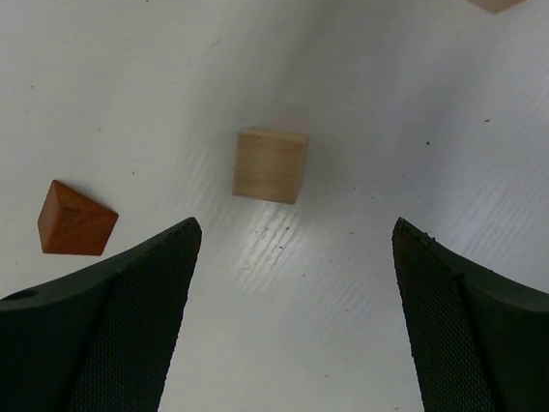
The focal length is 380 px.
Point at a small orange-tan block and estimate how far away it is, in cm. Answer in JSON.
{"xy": [269, 155], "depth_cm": 16.8}
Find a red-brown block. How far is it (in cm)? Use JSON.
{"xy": [75, 225], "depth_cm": 20.0}
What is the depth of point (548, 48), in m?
0.178
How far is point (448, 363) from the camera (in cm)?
9.1
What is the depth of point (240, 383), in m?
0.232
